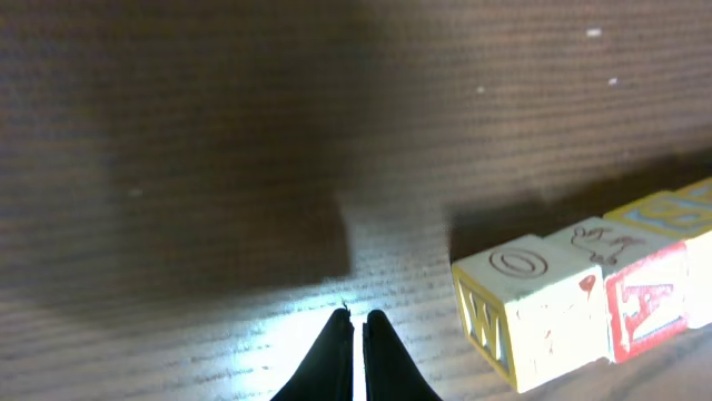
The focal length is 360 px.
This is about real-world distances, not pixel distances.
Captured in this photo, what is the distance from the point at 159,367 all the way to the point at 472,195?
107 millimetres

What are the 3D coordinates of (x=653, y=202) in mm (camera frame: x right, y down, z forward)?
(107, 1, 130)

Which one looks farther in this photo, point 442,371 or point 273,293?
point 442,371

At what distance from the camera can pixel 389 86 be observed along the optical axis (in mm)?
104

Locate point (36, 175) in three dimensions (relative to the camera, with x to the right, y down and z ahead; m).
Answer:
(-0.078, -0.006, 0.087)

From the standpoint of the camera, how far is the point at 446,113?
0.109m

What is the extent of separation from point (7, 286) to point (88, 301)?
0.70 inches

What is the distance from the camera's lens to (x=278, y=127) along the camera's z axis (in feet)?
0.323

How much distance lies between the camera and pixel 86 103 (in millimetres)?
86

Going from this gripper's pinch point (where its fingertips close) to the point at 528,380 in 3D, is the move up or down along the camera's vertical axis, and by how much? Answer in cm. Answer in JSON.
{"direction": "down", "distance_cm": 1.7}

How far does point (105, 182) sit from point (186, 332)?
4.7 cm

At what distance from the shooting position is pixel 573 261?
0.342 ft

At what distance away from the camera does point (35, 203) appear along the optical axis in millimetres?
88

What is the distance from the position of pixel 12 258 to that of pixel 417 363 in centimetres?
12.0

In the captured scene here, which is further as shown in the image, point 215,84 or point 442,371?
point 442,371

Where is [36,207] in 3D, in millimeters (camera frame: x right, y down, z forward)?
(-79, 2, 88)

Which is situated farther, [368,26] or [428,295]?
[428,295]

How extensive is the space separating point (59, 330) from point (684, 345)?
0.235m

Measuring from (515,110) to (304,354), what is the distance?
0.336 feet

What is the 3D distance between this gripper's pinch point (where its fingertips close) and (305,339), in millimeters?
25

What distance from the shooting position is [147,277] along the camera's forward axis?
0.321ft

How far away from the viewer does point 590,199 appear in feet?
0.424

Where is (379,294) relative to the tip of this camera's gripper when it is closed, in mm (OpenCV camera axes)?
(8, -4, 21)

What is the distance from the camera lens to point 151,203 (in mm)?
94

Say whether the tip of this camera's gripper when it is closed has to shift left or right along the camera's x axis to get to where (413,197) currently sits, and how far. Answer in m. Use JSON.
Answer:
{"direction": "right", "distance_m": 0.018}
